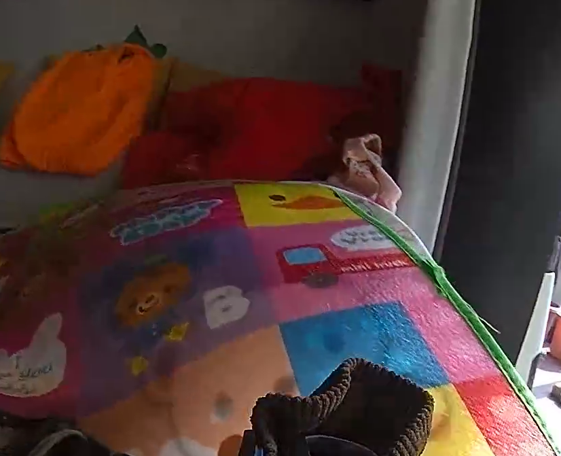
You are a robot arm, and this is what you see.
Q1. If you measured from the camera, how much farther would the spot at (82, 5) be than the spot at (403, 191)?
1: 21 in
2: 12 in
3: 36 in
A1. 1

Q2. If you measured from the camera, how much farther would the spot at (255, 71) be than the spot at (515, 280)?
1: 4 in
2: 2 in
3: 7 in
4: 13 in
A2. 4

Q3. If you measured from the camera, how much farther would the spot at (87, 62) be than the spot at (329, 112)?
1: 11 in
2: 6 in
A3. 1

Q4. What's the length of the vector from the spot at (255, 71) to the spot at (166, 132)?
1: 20 in
2: 13 in
A4. 2

